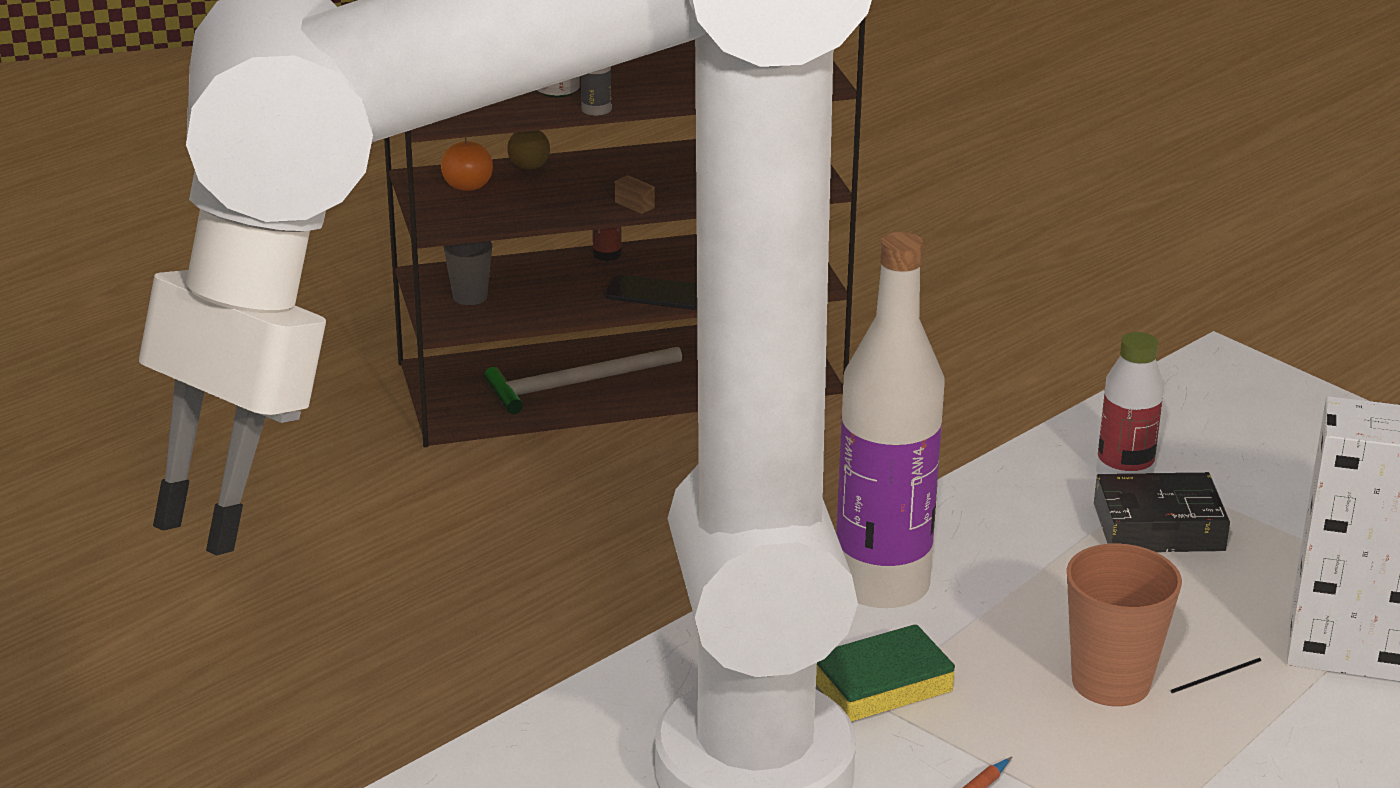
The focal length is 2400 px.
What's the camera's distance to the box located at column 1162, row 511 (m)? 1.93 metres
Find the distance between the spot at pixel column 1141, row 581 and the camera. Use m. 1.77 metres
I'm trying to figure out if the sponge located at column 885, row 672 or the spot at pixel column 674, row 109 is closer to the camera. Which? The sponge located at column 885, row 672
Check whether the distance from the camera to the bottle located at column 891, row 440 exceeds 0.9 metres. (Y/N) Y
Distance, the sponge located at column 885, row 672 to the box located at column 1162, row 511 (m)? 0.32 metres
